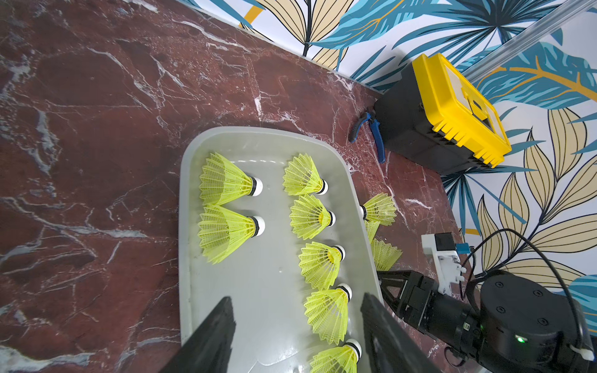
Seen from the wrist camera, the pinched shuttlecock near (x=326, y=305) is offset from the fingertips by 4 centimeters to the right.
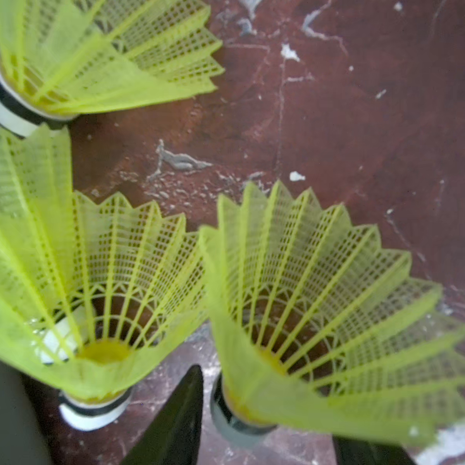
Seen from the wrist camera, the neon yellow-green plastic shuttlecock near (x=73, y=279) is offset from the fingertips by 8 centimeters to the left.
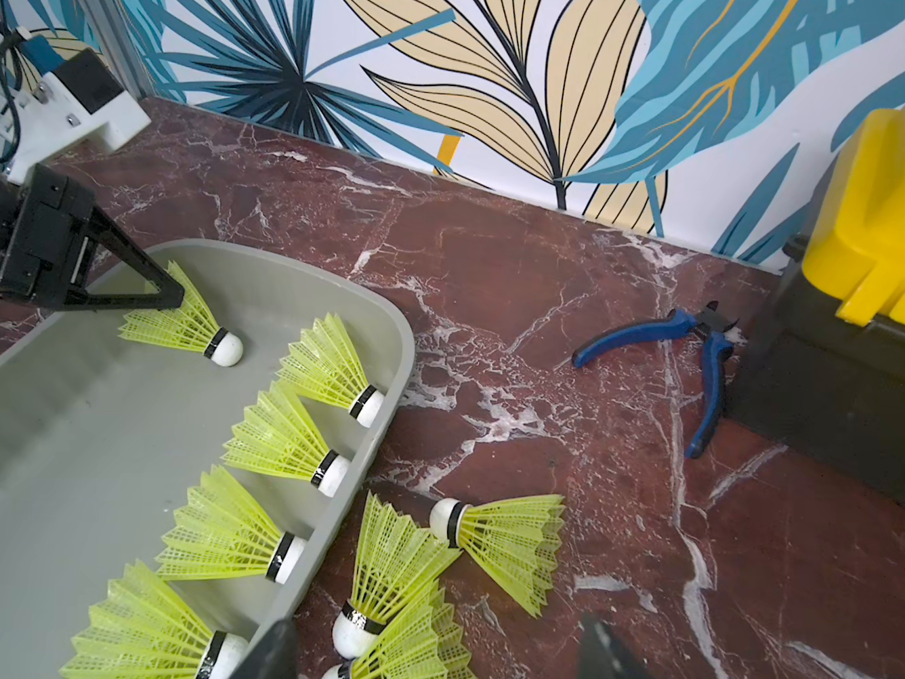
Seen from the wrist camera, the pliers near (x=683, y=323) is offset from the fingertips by 20 centimeters to the right.
